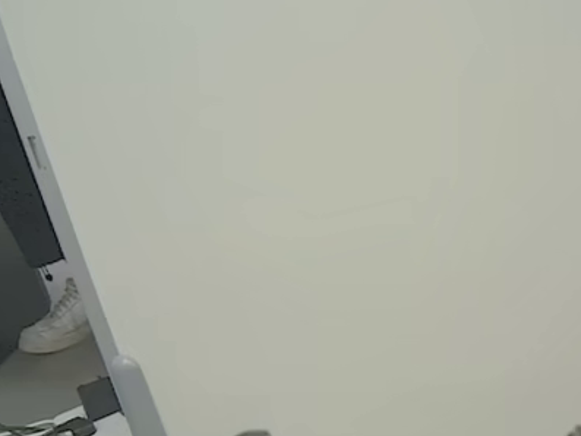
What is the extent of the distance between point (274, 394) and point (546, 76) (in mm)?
456

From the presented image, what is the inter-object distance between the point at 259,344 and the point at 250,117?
0.251 m

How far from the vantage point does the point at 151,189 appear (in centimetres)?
78.8

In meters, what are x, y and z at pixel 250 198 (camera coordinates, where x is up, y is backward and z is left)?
(0.018, -0.750, 0.038)

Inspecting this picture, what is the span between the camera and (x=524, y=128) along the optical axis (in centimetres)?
63.0

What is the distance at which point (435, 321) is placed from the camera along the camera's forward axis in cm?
72.2

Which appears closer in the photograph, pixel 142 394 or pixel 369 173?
pixel 369 173

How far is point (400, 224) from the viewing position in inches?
27.68

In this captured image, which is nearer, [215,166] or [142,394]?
[215,166]

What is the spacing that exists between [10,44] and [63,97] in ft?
0.222

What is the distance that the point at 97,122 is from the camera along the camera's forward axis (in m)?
0.784

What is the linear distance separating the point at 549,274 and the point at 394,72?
23.7 cm

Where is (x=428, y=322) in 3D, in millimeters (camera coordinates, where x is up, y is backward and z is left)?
(-107, -727, -141)

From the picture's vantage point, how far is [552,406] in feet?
2.318

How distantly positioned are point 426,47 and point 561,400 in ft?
1.234

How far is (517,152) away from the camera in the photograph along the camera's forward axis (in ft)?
2.096

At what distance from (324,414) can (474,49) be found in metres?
0.432

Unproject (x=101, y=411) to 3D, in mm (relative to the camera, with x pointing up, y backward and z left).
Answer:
(-322, -1215, 309)

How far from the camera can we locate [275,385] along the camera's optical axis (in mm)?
820

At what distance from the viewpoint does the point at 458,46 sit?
0.630 meters

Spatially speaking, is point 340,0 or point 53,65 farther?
point 53,65
